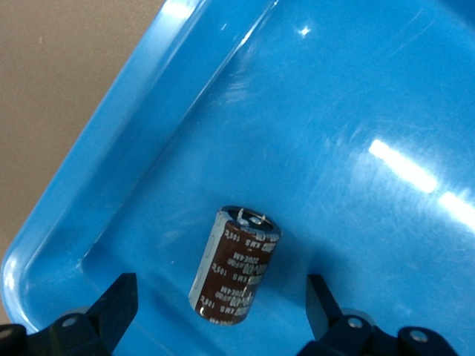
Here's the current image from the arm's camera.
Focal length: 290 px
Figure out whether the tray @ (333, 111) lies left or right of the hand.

Right

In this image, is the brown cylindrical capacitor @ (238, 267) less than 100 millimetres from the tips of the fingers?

Yes

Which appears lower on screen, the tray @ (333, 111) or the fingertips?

The fingertips

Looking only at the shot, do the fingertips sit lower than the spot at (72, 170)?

Yes

